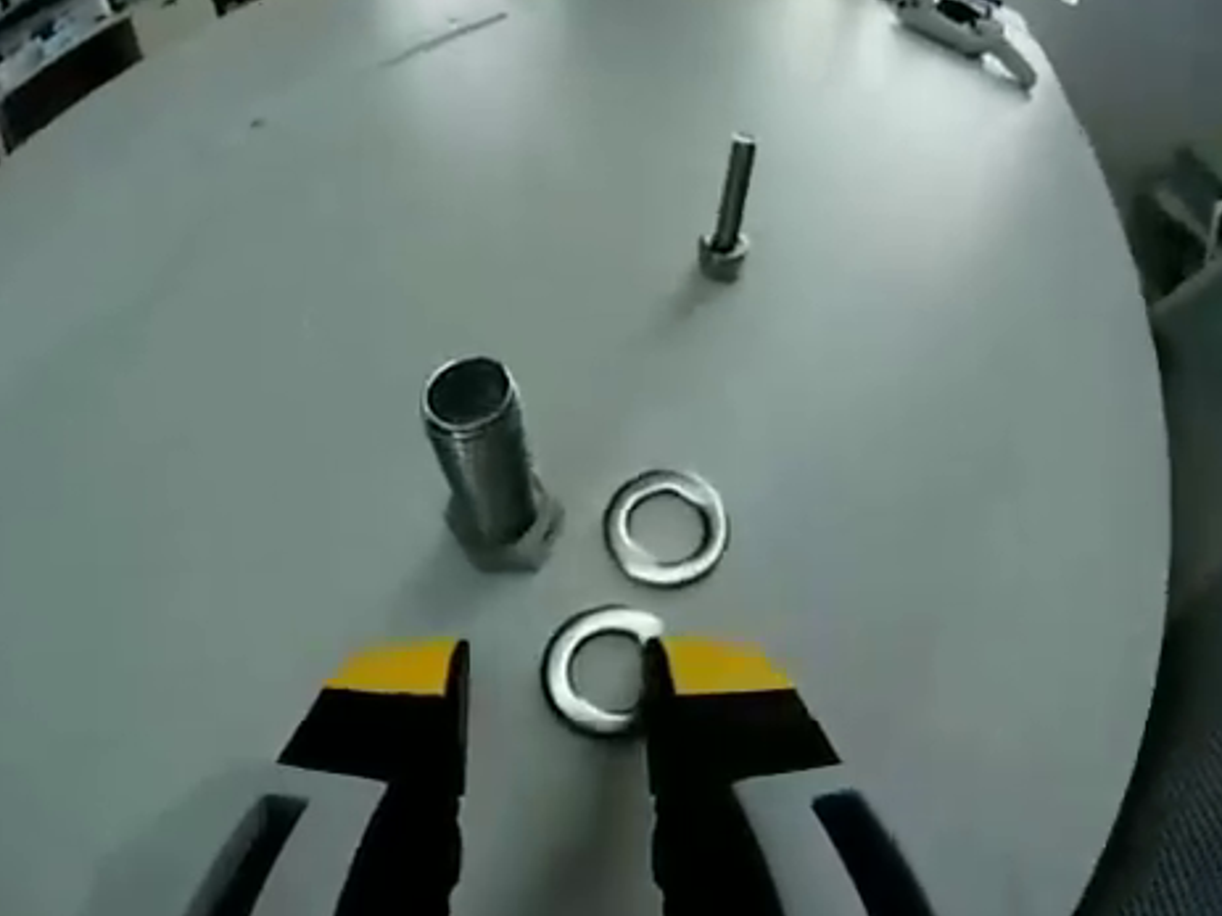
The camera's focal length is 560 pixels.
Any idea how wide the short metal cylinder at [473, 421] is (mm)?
18
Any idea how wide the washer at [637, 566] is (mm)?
35
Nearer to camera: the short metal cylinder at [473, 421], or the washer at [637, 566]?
short metal cylinder
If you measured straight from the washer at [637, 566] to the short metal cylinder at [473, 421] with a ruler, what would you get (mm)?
70
